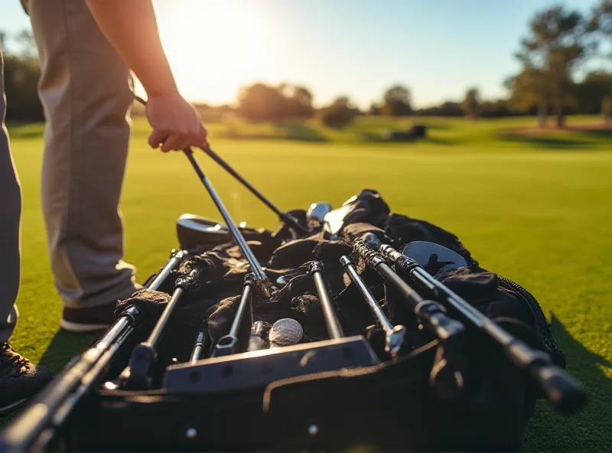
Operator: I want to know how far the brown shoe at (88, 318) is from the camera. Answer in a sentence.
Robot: The distance from the camera to the brown shoe at (88, 318) is 142.6 centimeters.
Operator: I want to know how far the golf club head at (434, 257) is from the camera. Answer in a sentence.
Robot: The distance from the camera to the golf club head at (434, 257) is 111.0 centimeters.
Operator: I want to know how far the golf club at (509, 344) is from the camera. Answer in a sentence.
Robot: The distance from the camera to the golf club at (509, 344) is 73.8 centimeters.
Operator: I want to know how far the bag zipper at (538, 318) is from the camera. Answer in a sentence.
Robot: The distance from the camera to the bag zipper at (538, 318) is 97.9 centimeters.
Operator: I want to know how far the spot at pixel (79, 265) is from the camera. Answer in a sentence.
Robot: The distance from the camera to the spot at pixel (79, 265) is 144.8 centimeters.
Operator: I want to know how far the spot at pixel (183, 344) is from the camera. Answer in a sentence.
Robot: The distance from the camera to the spot at pixel (183, 344) is 101.9 centimeters.
